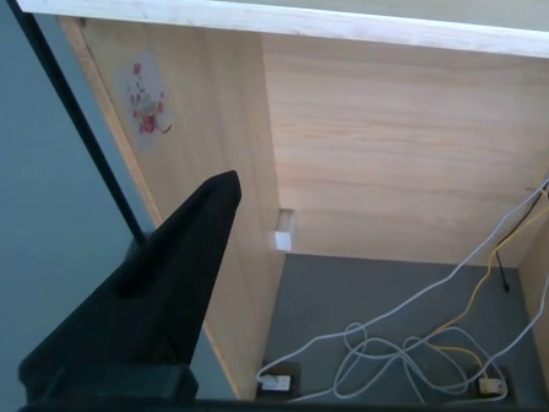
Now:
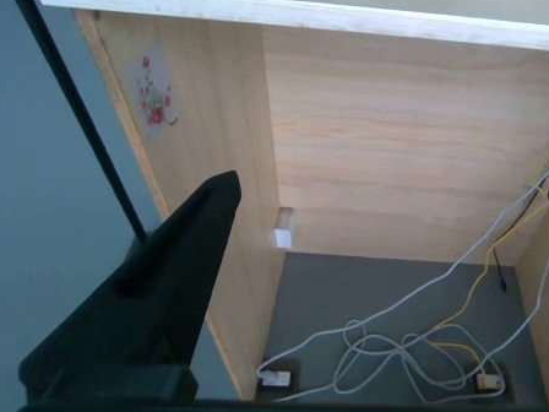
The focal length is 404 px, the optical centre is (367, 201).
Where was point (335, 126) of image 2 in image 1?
[335, 128]
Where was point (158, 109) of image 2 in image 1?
[151, 117]
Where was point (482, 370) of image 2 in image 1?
[484, 375]
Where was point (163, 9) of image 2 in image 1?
[153, 16]
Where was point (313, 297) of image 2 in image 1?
[313, 299]
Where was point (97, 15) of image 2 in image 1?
[83, 22]
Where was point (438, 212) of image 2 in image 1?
[440, 214]
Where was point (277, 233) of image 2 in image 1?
[277, 235]
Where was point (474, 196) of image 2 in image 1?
[477, 198]
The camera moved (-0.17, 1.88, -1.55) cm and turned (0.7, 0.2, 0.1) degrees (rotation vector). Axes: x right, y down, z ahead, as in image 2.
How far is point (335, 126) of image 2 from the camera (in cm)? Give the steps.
Match in image 1: (335, 128)
Lens distortion: small
Without the rotation = (335, 128) rotated by (-0.7, -0.2, -0.1) degrees = (334, 133)
Disparity in y = 133 - 126 = 7 px, too small to triangulate
Estimated depth ≈ 93.3 cm
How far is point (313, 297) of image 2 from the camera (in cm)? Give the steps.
Match in image 1: (313, 299)
Lens distortion: small
Without the rotation = (313, 299) rotated by (-0.7, -0.2, -0.1) degrees = (312, 304)
Disparity in y = 304 - 297 = 7 px, too small to triangulate
Estimated depth ≈ 116.5 cm
